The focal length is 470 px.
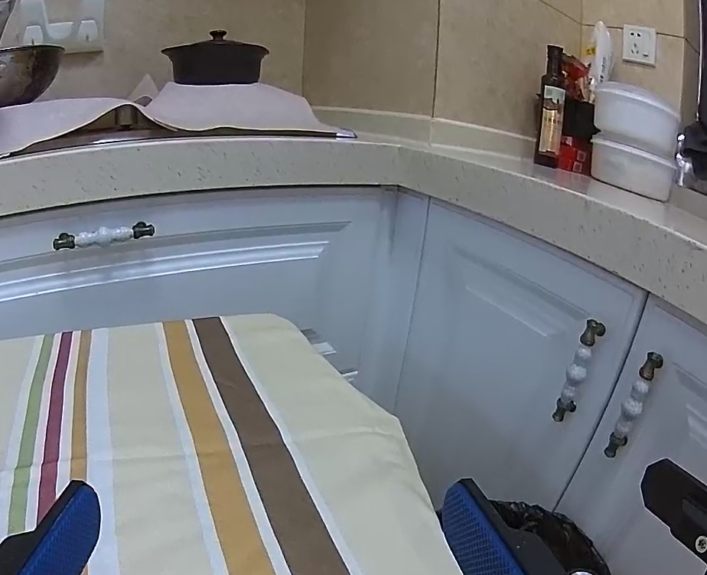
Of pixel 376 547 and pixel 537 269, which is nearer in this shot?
pixel 376 547

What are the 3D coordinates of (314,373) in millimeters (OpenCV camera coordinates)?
(-33, 74, 406)

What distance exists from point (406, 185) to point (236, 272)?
265mm

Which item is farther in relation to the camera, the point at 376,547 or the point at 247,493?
the point at 247,493

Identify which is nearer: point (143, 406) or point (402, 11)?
point (143, 406)

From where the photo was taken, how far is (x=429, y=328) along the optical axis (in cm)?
69.2

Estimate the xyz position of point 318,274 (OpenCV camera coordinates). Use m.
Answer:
(-0.050, -0.019, 0.685)

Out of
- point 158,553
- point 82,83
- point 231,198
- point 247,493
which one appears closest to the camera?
point 158,553

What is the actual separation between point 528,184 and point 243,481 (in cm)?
40.3

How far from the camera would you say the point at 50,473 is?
0.24 metres

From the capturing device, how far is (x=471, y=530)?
0.312ft

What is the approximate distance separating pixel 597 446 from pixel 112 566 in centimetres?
47.7

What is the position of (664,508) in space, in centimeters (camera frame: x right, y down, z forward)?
(10.7, 6.6, 11.9)

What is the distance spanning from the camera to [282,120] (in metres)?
0.69

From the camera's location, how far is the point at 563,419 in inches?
19.21

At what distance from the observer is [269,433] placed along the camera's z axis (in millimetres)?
321

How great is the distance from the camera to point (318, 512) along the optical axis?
10.12 inches

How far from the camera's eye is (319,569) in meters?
0.22

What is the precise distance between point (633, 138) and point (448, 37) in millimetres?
365

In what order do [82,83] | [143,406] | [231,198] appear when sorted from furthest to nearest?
[82,83]
[231,198]
[143,406]

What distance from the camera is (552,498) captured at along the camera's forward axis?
501 mm

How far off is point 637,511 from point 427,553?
32.4 centimetres

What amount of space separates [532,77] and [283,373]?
0.82 meters
